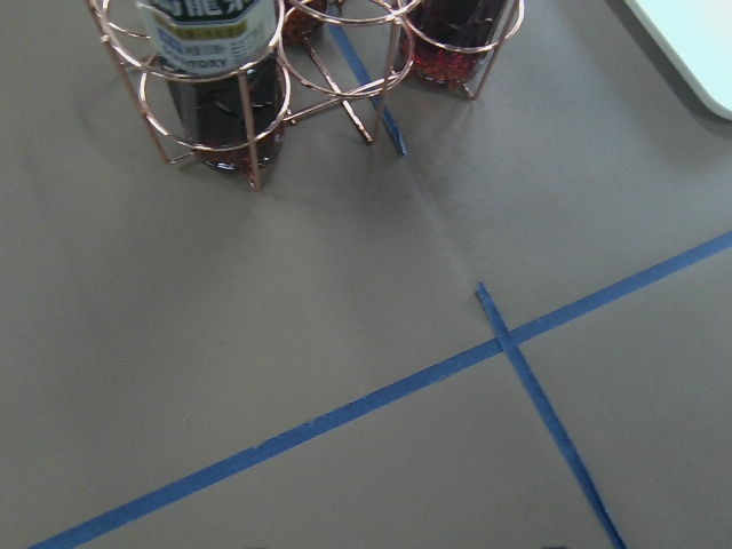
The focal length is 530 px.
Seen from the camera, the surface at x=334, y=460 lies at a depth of 304 mm.
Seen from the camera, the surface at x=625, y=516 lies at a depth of 308 mm.
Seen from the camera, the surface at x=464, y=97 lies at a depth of 397 mm.
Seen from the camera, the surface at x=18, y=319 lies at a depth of 315 mm.
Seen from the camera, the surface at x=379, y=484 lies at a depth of 302 mm.
